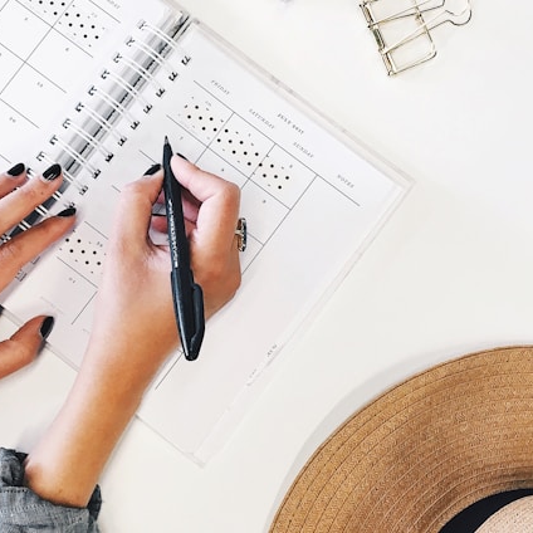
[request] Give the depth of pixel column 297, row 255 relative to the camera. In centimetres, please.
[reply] 75.4 centimetres
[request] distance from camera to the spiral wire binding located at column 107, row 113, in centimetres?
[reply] 76.2 centimetres
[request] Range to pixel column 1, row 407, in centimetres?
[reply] 75.6 centimetres
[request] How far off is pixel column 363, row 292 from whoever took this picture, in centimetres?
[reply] 75.9 centimetres
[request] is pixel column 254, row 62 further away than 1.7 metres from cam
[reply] no
